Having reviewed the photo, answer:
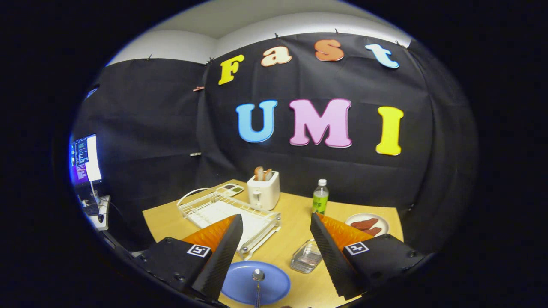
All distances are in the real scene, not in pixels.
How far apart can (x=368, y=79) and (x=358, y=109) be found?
24.1 centimetres

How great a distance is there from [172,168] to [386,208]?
4.759 ft

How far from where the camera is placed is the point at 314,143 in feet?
2.490

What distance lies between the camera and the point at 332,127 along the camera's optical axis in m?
0.699

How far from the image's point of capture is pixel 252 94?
0.864 meters

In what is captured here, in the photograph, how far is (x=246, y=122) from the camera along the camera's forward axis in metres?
0.919

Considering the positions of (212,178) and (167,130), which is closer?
(167,130)

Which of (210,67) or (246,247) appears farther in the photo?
(210,67)

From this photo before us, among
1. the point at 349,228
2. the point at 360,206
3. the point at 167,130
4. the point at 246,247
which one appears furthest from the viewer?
the point at 167,130

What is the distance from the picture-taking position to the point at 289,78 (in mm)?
738

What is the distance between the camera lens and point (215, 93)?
101.9 centimetres

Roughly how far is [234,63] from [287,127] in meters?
0.858

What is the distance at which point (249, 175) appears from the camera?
1.007 meters

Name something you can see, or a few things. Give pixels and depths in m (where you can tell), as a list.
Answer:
- metal spoon [258, 280]
- green-labelled bottle [320, 197]: 0.503 m
- wooden table [295, 218]: 0.575 m
- white toaster [264, 191]: 0.594 m
- monitor [84, 159]
- small clear basket [306, 256]

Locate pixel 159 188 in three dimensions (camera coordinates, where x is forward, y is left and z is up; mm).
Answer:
(768, 901, -251)

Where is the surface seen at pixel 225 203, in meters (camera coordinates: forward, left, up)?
(0.665, 0.269, -0.261)

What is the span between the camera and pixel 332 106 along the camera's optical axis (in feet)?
2.214

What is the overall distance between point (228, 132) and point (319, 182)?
31.75 inches
